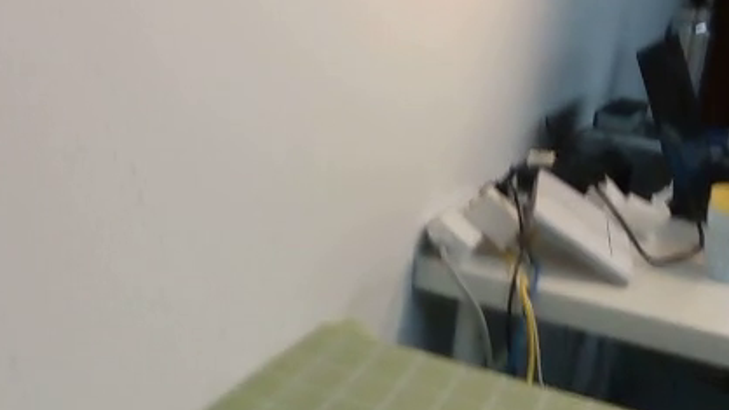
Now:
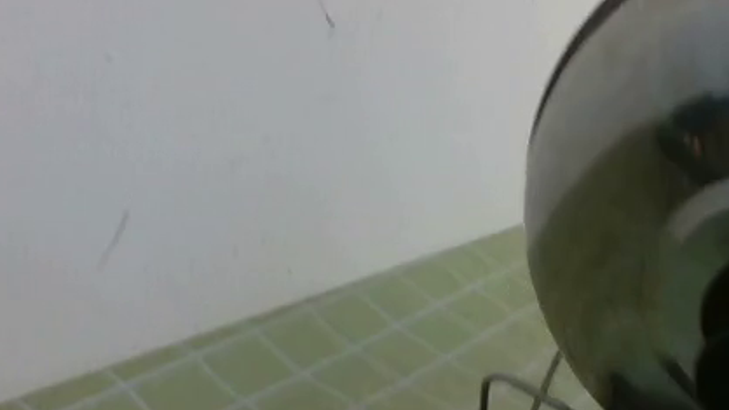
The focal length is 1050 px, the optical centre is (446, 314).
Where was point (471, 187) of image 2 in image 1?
[156, 392]
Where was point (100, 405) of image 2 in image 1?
out of view
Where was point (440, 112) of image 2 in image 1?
[87, 336]
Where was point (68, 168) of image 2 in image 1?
out of view
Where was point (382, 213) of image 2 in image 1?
out of view
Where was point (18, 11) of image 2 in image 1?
out of view
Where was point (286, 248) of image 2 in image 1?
out of view
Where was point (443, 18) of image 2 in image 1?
[54, 250]
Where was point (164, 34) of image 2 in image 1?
out of view
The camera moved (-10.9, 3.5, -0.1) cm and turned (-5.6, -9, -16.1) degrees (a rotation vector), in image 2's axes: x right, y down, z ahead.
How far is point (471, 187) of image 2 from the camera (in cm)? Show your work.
Same point in image 1: (156, 392)
Lens distortion: small
Without the rotation = (156, 392) rotated by (5.6, 9, 16.1) degrees = (330, 231)
Disparity in x = 330 − 471 = -141 px
Pixels from centre = 330 − 446 = -116 px
Depth = (focal length × move right − pixels from centre × move ahead) / disparity = (1050 × (-10.9) − (-116) × (-0.1)) / (-141) = (-11445 − 11.6) / (-141) = -11456.6 / (-141) = 81.3 cm
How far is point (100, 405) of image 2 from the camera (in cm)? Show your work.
Same point in image 1: out of view, so can't triangulate
Depth ≈ 56.4 cm
